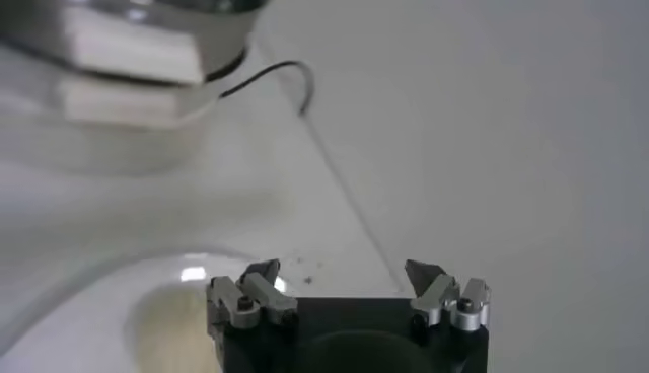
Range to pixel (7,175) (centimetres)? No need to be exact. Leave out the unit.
31
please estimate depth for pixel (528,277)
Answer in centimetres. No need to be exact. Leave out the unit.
39
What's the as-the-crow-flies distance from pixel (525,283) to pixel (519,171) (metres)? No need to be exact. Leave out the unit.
0.13
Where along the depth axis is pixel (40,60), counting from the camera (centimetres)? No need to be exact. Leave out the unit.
24
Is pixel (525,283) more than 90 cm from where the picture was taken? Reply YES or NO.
NO
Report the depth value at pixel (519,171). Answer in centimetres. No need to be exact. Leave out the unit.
39
